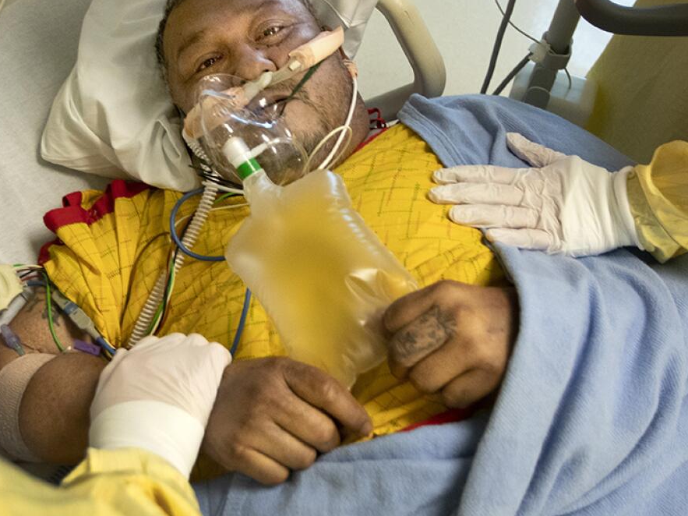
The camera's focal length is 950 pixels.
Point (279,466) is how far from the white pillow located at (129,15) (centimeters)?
52.7 centimeters

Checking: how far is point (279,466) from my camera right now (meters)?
0.726 meters

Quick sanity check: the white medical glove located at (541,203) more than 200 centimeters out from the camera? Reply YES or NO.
NO

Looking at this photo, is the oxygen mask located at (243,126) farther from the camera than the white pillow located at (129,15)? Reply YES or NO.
NO

